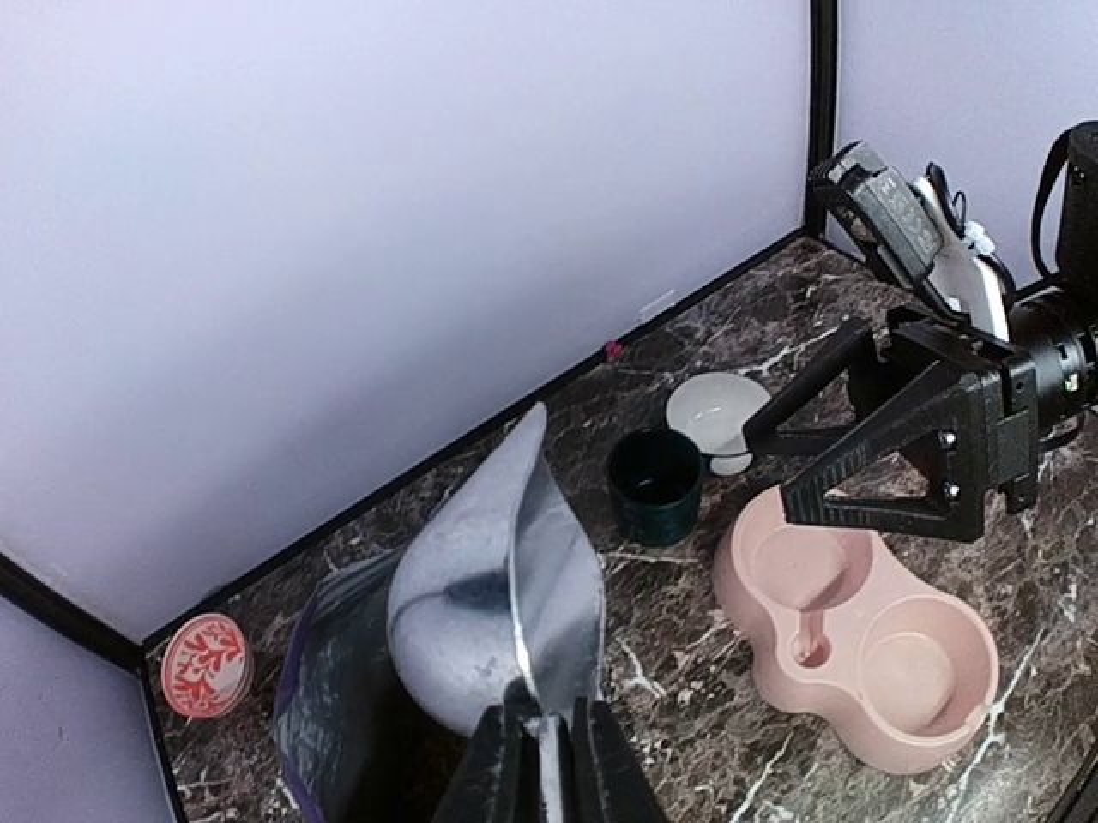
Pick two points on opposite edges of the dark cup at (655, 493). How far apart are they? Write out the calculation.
True span ≈ 11.0 cm
Endpoints: (655, 429), (655, 546)
Apparent span = 546 − 429 = 117 px
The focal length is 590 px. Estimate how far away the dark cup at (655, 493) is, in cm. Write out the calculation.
Depth = focal length × true span / apparent span = 590 × 11.0 / 117 = 55.5 cm
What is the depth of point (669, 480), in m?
0.566
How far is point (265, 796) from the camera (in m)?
0.443
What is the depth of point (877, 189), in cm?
17.0
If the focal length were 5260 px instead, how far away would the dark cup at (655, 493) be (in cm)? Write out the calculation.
Depth = focal length × true span / apparent span = 5260 × 11.0 / 117 = 494.5 cm
